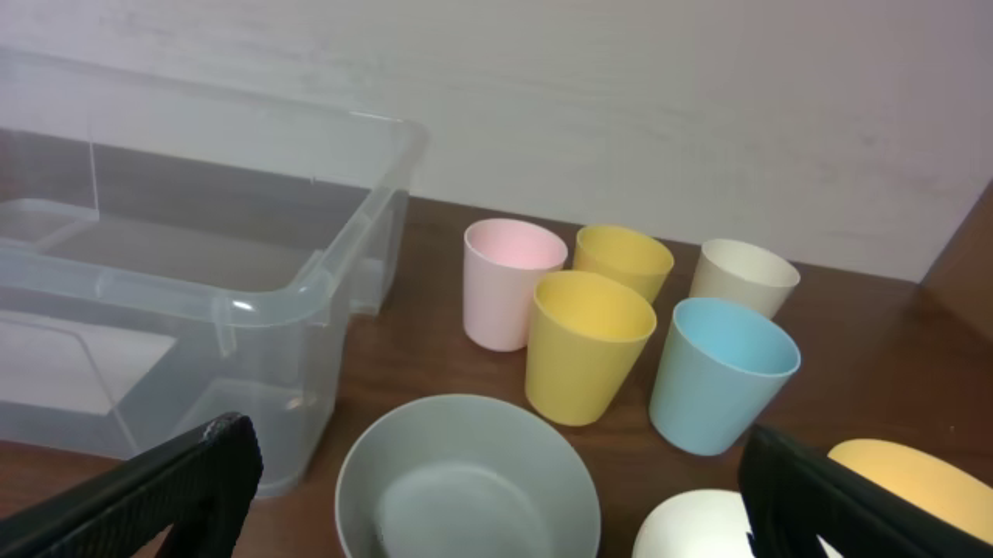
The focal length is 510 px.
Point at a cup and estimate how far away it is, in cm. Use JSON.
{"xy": [591, 316], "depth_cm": 34.3}
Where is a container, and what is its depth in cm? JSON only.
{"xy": [205, 200], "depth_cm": 44.0}
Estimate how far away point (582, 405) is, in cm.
31.7
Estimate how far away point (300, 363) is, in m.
0.208
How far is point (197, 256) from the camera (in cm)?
41.6
